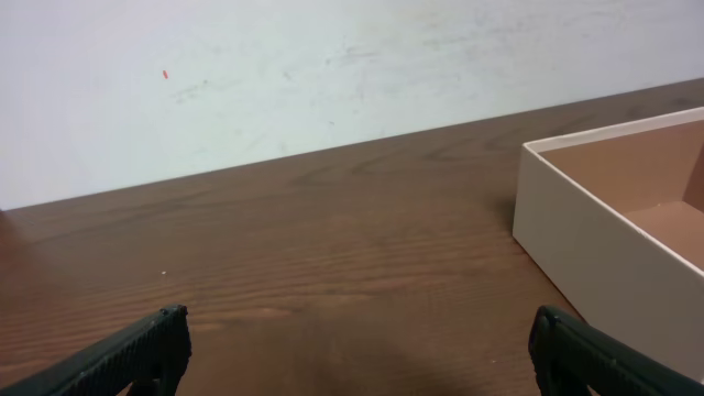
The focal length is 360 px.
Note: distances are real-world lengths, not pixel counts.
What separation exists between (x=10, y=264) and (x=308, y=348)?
0.444 meters

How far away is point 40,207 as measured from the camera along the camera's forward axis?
1.940ft

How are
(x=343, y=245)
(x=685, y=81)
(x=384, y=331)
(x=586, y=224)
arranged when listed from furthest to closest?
(x=685, y=81) → (x=343, y=245) → (x=384, y=331) → (x=586, y=224)

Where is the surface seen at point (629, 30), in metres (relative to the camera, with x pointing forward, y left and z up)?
(0.566, -0.440, 0.270)

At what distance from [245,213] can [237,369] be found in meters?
0.232

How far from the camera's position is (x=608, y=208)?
0.221m

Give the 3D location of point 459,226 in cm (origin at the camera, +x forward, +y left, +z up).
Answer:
(38.5, -11.2, -2.9)

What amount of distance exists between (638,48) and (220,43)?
2.181 ft

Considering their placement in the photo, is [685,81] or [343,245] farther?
[685,81]

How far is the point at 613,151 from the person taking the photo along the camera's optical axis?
0.317 metres

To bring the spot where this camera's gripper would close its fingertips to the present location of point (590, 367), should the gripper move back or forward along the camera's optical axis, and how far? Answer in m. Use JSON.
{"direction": "back", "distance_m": 0.021}

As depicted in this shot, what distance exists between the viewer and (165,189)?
574 mm

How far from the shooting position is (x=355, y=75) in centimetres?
54.9

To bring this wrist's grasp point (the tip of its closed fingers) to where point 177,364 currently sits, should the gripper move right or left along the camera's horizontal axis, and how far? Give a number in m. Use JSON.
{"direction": "left", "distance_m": 0.045}

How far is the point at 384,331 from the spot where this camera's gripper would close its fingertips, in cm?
20.7

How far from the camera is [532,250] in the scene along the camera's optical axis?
324 millimetres

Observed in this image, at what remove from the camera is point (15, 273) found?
43.7 centimetres

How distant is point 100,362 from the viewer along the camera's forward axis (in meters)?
0.066

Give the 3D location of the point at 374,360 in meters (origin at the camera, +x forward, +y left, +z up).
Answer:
(0.267, -0.014, -0.121)

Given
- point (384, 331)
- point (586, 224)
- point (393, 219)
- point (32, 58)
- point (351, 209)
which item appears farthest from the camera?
point (32, 58)

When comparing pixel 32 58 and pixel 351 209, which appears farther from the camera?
pixel 32 58

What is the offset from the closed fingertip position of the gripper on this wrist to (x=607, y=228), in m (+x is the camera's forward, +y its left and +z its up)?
(0.130, -0.162, 0.015)

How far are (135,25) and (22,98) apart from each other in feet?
0.678

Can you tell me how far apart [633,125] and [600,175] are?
0.049 metres

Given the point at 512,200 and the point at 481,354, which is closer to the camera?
the point at 481,354

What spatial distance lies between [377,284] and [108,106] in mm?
490

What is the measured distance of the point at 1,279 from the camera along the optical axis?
428 millimetres
